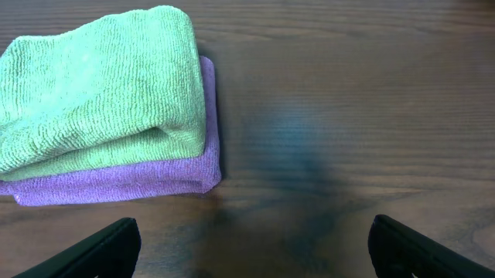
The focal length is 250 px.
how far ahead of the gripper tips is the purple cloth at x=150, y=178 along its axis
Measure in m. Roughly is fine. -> 0.07 meters
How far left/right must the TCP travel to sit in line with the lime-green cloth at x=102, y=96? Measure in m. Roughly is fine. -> 0.08 meters to the left
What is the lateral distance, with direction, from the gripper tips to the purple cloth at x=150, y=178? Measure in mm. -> 66 millimeters to the left
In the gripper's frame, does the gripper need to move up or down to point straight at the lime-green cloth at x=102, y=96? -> up
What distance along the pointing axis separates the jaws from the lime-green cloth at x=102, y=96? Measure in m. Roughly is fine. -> 0.06 meters
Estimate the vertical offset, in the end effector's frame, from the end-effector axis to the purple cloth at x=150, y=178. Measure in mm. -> 26 millimeters down
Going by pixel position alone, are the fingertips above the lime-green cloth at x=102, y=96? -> no
